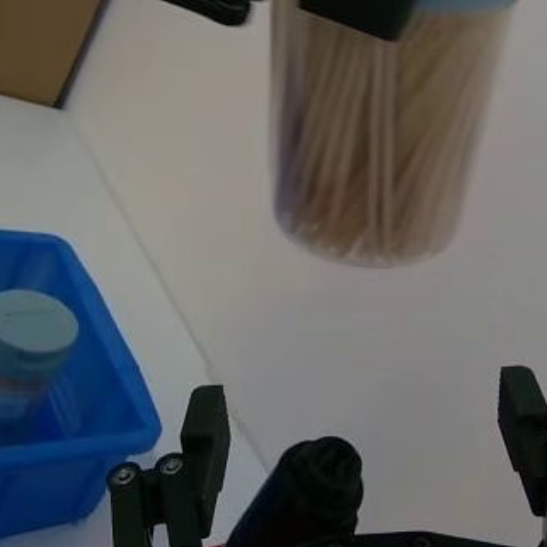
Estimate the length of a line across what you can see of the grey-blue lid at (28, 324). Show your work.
True size ≈ 4.9 cm
Endpoints: (8, 376), (41, 294)
Apparent size = sqrt((41 - 8)^2 + (376 - 294)^2) = 88 px
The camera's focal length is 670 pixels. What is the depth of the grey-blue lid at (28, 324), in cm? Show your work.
Depth = focal length * true size / apparent size = 670 * 4.9 / 88 = 37.3 cm
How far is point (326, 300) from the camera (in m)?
0.465
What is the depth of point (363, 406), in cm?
42.7
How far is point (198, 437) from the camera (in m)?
0.127
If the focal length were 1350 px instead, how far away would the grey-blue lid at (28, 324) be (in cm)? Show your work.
Depth = focal length * true size / apparent size = 1350 * 4.9 / 88 = 75.2 cm
